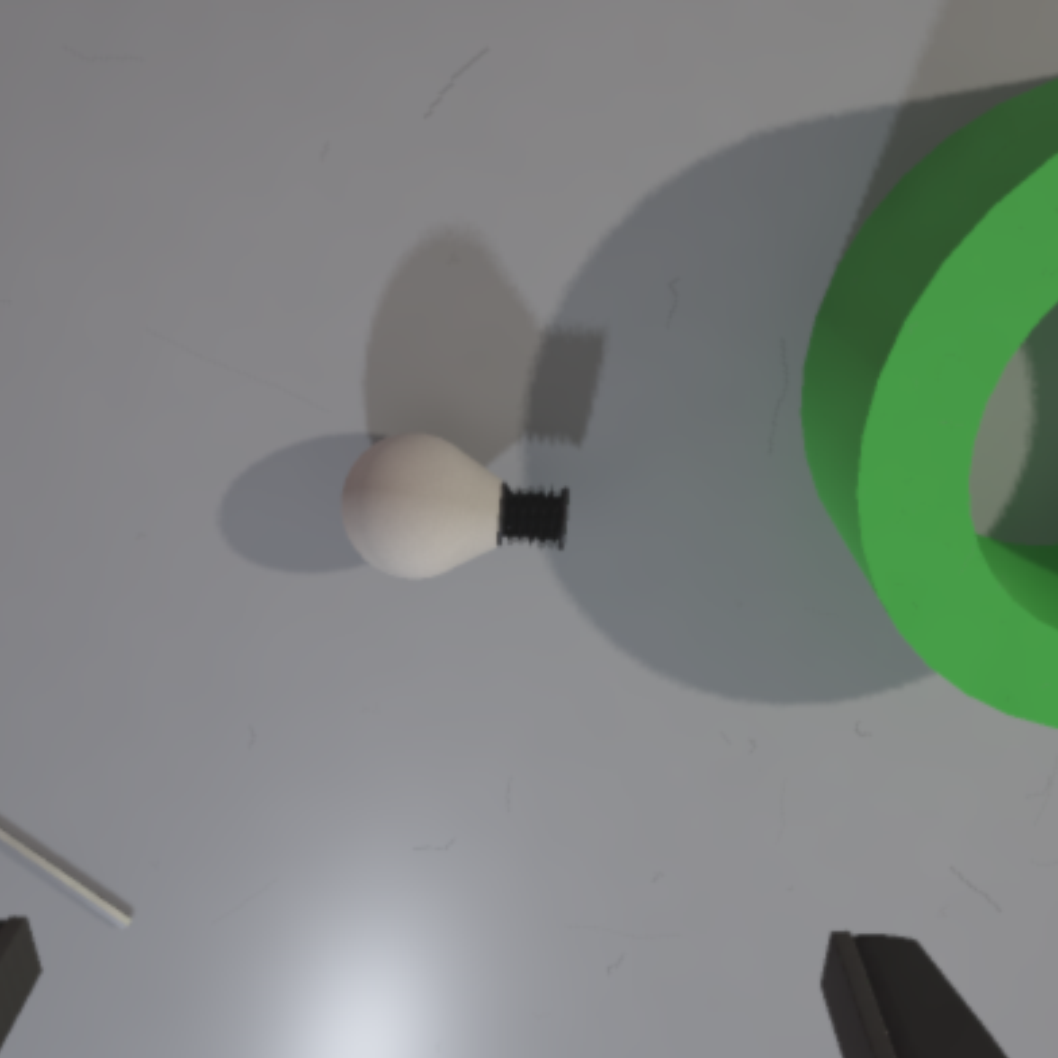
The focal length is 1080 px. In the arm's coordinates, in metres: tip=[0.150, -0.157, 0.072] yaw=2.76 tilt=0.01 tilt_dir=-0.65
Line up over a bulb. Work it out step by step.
Bulb: at (438, 508)
Spot straight below the gripper: (486, 532)
Gap right in the image ≈ -0.009 m
Gap up in the image ≈ 0.007 m
Image right, in the arm's axes = (cos(yaw), sin(yaw)) = (cos(2.76), sin(2.76)) = (-0.928, 0.372)
Image up, in the arm's axes = (-sin(yaw), cos(yaw)) = (-0.372, -0.928)
Move = gap right · image right + gap up · image up = -0.009 · (-0.928, 0.372) + 0.007 · (-0.372, -0.928) = (0.006, -0.010) m
Target = tip + move = (0.150, -0.157) + (0.006, -0.010) = (0.156, -0.167) m
Length of the move = √(0.006² + (-0.010)²) = 0.012 m
Lined up before the move (within 0.02 m)? 0.012 < 0.02, so yes
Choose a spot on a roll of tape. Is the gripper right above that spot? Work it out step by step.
Roll of tape: at (972, 287)
Spot straight below the gripper: (486, 532)
Gap right in the image ≈ 0.078 m
Gap up in the image ≈ 0.053 m
Image right, in the arm's axes = (cos(yaw), sin(yaw)) = (cos(2.76), sin(2.76)) = (-0.928, 0.372)
Image up, in the arm's axes = (-sin(yaw), cos(yaw)) = (-0.372, -0.928)
Move = gap right · image right + gap up · image up = 0.078 · (-0.928, 0.372) + 0.053 · (-0.372, -0.928) = (-0.092, -0.020) m
Target = tip + move = (0.150, -0.157) + (-0.092, -0.020) = (0.058, -0.177) m
Length of the move = √((-0.092)² + (-0.020)²) = 0.094 m
Lined up (within 0.02 m)? 0.094 ≥ 0.02, so no
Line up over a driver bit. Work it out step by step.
Driver bit: at (6, 840)
Spot straight below the gripper: (486, 532)
Gap right in the image ≈ -0.130 m
Gap up in the image ≈ -0.098 m
Image right, in the arm's axes = (cos(yaw), sin(yaw)) = (cos(2.76), sin(2.76)) = (-0.928, 0.372)
Image up, in the arm's axes = (-sin(yaw), cos(yaw)) = (-0.372, -0.928)
Move = gap right · image right + gap up · image up = -0.130 · (-0.928, 0.372) + (-0.098) · (-0.372, -0.928) = (0.157, 0.043) m
Target = tip + move = (0.150, -0.157) + (0.157, 0.043) = (0.307, -0.114) m
Length of the move = √(0.157² + 0.043²) = 0.163 m
Lined up before the move (within 0.02 m)? 0.163 ≥ 0.02, so no
